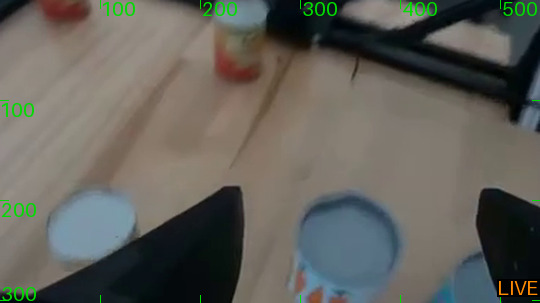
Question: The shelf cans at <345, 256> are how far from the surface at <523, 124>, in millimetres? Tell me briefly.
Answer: Around 452mm, point to point.

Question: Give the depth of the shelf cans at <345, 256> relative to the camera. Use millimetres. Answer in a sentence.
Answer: The shelf cans at <345, 256> sit about 277mm away.

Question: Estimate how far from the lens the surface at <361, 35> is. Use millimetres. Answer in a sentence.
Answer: That's 714mm.

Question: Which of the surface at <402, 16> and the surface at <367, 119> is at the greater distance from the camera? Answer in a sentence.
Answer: The more distant is the surface at <402, 16>.

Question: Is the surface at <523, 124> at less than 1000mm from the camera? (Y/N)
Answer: Y

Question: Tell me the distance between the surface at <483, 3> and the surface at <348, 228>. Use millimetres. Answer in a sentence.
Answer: I'd say 448mm.

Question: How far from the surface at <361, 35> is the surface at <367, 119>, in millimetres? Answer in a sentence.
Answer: I'd say 334mm.

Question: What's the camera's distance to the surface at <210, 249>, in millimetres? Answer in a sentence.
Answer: I'd say 83mm.

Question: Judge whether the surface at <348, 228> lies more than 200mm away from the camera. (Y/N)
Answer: Y

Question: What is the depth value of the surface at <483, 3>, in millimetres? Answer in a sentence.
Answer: It's roughly 579mm from the lens.

